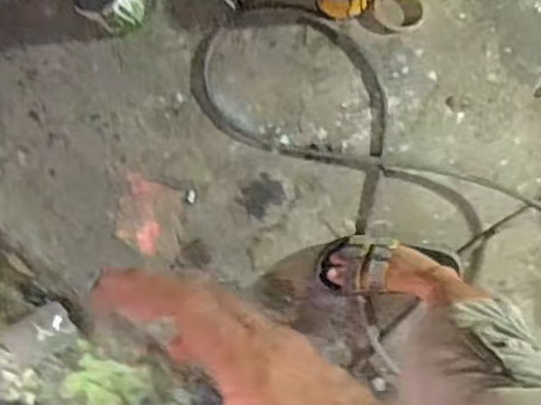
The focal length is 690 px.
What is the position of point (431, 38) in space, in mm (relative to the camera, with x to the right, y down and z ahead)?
(297, -300, 1297)

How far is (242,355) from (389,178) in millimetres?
1015

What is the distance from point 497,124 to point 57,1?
0.88 meters

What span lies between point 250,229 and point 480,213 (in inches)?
16.79

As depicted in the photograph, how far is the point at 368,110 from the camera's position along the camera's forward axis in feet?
4.27

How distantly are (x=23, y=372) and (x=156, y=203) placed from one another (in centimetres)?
43.4

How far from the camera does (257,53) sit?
133.6 cm

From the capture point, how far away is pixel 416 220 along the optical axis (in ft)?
4.23

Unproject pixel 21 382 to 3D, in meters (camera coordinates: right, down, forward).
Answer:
(-0.497, 0.362, 1.370)

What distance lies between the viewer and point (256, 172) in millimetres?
1323

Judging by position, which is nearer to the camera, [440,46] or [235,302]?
[235,302]

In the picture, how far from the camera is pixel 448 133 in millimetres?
1279

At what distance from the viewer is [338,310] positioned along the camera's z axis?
1261 millimetres

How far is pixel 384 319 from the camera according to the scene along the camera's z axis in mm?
1263

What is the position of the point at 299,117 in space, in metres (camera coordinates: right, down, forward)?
(0.055, -0.158, 1.323)

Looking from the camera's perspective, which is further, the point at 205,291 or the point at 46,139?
the point at 46,139

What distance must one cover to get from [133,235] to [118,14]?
0.41 m

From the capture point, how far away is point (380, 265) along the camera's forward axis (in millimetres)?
1210

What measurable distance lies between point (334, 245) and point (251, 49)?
1.344ft

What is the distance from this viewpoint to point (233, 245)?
131.1cm
